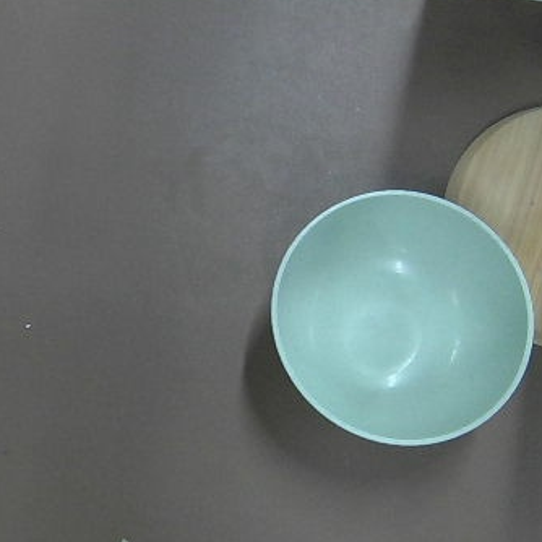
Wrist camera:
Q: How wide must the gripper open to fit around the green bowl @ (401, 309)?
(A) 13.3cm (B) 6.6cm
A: A
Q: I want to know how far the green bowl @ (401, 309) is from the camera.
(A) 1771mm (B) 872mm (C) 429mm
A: C
